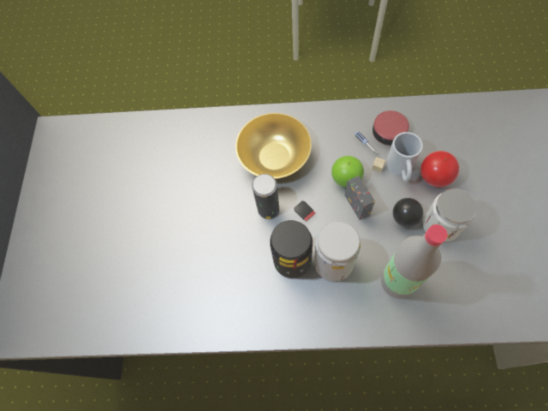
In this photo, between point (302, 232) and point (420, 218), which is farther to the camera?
point (420, 218)

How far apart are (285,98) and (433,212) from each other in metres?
1.357

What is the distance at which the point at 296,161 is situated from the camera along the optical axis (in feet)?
3.523

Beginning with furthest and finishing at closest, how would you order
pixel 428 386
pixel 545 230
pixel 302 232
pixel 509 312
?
pixel 428 386, pixel 545 230, pixel 509 312, pixel 302 232

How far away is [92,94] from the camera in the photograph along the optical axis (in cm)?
221.6

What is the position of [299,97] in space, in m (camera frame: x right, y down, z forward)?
(0.122, -0.525, 2.135)

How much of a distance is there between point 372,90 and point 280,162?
4.007 ft

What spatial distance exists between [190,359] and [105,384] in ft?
1.076

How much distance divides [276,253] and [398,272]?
9.12 inches

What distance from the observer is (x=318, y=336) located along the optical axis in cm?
92.0

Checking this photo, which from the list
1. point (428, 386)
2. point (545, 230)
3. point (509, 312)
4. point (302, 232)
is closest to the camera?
point (302, 232)

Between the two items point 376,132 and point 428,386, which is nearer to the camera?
point 376,132

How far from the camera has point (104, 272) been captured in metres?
1.003

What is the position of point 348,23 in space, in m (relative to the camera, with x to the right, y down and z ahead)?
(0.387, -0.952, 2.306)

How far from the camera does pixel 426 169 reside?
0.996m

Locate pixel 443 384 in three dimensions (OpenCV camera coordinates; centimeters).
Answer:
(60.9, 64.6, 158.9)

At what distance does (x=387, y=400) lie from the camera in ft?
5.182

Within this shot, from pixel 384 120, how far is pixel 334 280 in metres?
0.418

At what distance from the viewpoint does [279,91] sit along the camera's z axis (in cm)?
215.7

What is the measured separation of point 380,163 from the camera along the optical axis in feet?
3.433

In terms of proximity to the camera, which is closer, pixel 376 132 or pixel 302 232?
pixel 302 232

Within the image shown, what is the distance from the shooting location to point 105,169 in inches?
43.78

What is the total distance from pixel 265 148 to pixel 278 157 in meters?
0.044
